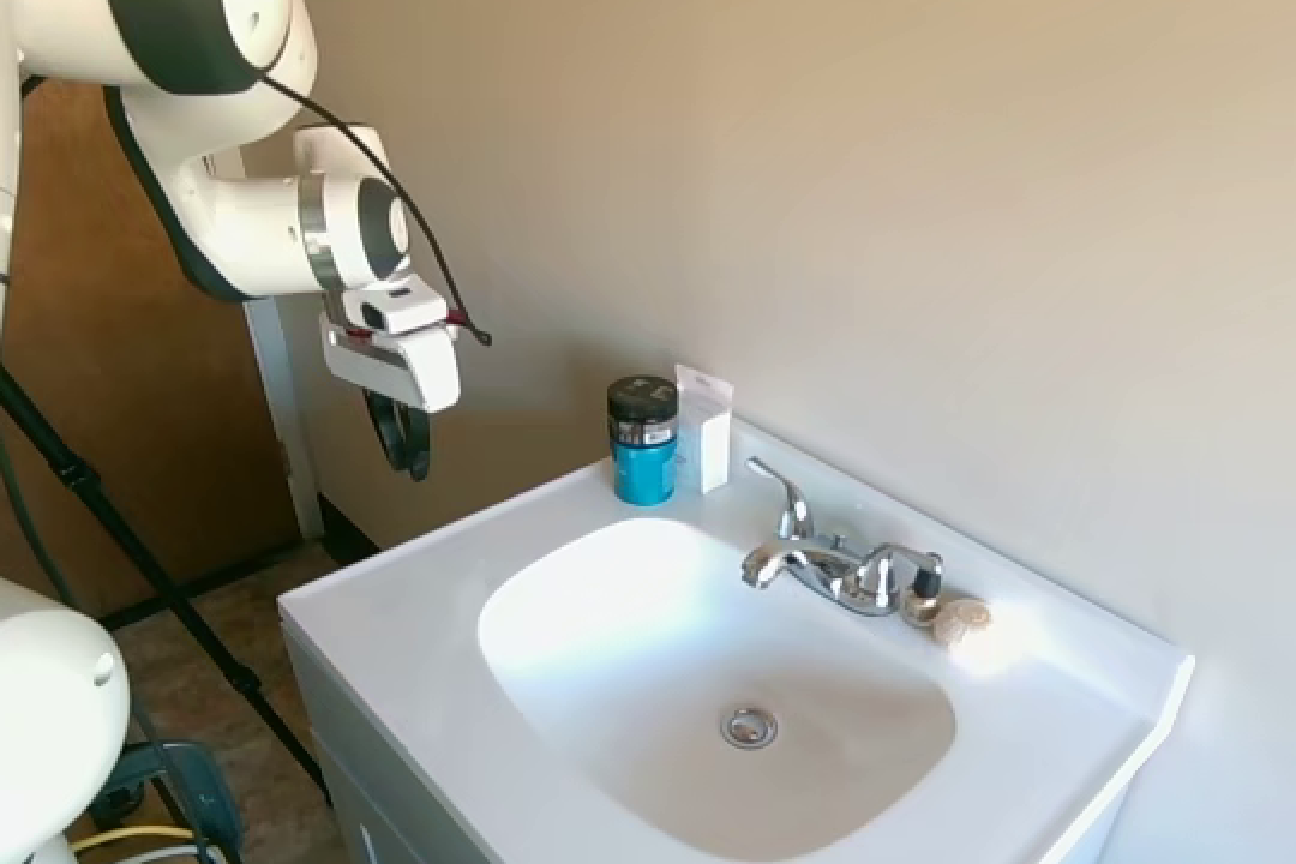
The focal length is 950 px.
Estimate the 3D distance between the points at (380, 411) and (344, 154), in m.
0.269
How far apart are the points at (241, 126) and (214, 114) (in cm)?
1.8
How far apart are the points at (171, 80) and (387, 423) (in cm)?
59.7
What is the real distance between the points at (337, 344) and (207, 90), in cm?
58.0
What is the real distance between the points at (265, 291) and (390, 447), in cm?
24.4
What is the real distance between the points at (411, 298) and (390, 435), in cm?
17.5
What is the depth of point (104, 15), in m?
0.388
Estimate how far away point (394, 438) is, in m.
1.009
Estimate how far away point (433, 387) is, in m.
0.894
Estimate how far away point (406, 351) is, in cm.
87.2
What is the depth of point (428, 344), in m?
0.885
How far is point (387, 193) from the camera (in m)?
0.802
